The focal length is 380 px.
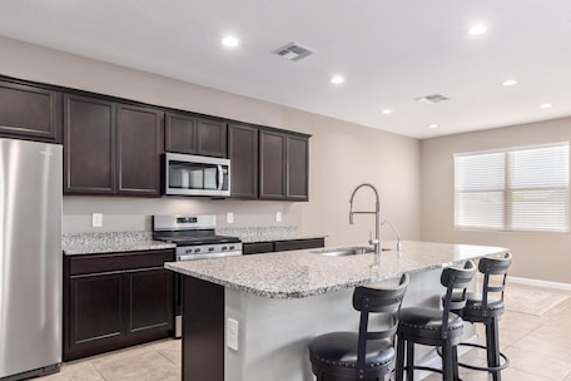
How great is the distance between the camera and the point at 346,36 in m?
3.24

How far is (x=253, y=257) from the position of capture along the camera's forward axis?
256cm

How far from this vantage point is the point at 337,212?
6050mm

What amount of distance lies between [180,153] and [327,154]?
8.56ft

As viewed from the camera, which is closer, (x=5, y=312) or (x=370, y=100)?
(x=5, y=312)

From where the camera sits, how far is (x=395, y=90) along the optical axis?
4.68 meters

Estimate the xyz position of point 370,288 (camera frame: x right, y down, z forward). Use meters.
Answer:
(0.36, 0.42, 1.60)

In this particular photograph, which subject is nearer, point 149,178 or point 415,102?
point 149,178

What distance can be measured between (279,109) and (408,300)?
3.40 m

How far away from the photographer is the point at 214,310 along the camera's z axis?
6.50ft

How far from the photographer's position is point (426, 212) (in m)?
7.73

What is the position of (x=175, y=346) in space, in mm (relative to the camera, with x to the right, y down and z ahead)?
(-1019, 1453, 3473)

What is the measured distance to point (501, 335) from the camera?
3.76m

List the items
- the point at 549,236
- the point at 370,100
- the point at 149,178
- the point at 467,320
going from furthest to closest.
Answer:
the point at 549,236 → the point at 370,100 → the point at 149,178 → the point at 467,320

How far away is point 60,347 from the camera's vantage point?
2942mm

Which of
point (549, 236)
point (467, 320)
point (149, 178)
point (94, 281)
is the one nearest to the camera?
point (467, 320)

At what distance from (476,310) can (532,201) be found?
465 cm

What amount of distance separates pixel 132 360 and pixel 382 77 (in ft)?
12.1

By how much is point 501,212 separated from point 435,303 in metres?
4.50

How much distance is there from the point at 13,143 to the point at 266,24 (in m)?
2.07

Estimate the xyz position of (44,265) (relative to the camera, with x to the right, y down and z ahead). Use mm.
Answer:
(-1842, 573, 2887)

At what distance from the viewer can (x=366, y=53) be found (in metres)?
3.58
